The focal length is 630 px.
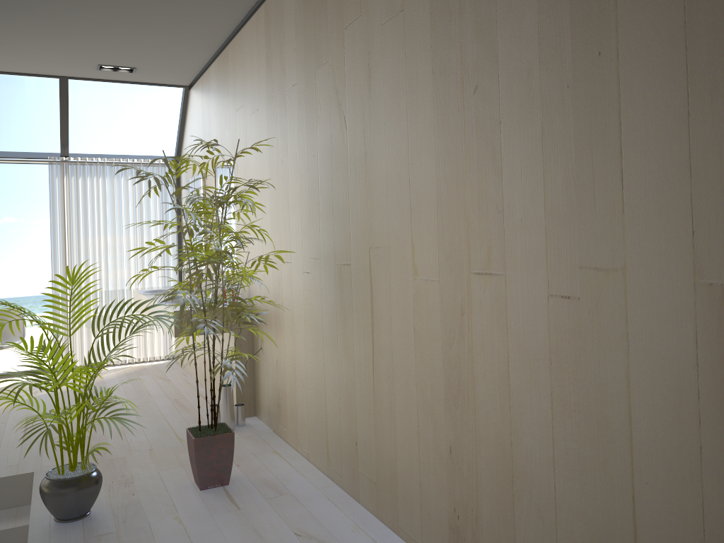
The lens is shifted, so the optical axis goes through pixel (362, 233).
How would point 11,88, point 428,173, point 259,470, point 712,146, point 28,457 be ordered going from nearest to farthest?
point 712,146
point 428,173
point 259,470
point 28,457
point 11,88

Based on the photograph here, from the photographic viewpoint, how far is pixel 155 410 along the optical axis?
15.1 ft

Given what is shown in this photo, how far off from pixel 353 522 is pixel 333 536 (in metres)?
0.15

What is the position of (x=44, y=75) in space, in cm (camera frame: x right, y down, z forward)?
(-282, -141, 555)

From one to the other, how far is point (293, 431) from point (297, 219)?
124 cm

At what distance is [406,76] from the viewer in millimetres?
2391

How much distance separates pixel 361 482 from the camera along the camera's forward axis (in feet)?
9.33

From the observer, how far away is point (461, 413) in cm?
212

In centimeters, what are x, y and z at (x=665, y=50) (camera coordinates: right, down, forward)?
(67, -41, 138)

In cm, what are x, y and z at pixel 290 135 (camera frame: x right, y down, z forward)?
(-40, -56, 357)

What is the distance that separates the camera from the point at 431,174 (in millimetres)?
2251

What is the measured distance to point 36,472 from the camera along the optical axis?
11.1 feet

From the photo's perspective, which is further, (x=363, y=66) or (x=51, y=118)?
(x=51, y=118)

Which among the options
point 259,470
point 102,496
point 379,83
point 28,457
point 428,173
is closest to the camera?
point 428,173

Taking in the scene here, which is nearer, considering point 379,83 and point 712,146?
point 712,146

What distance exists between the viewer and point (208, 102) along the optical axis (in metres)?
5.42

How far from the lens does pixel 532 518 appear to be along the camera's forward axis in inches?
71.4

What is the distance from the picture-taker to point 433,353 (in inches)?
89.3

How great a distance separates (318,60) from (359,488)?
2.08 meters

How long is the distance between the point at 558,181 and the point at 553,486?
0.84 metres

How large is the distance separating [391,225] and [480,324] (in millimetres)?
664

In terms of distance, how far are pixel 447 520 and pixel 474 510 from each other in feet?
0.60
